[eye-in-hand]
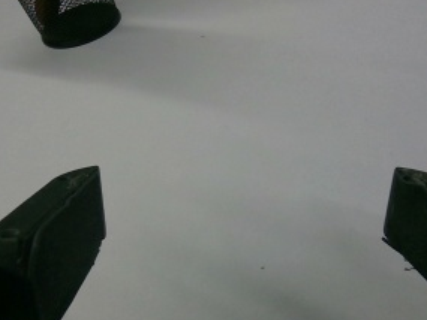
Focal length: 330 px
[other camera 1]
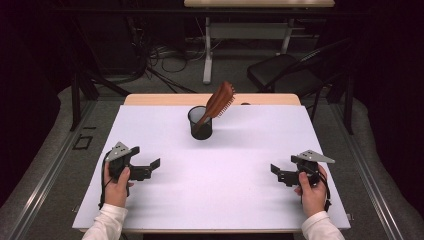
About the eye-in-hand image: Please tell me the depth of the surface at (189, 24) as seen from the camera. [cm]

30.1 cm.

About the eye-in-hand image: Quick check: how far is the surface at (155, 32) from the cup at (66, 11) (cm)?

7.9 cm.

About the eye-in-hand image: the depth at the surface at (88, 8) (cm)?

29.5 cm.

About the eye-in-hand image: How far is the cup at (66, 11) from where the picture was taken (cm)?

28.8 cm.

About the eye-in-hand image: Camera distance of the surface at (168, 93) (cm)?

23.6 cm.

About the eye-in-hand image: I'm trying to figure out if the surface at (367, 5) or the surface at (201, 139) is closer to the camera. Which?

The surface at (201, 139).

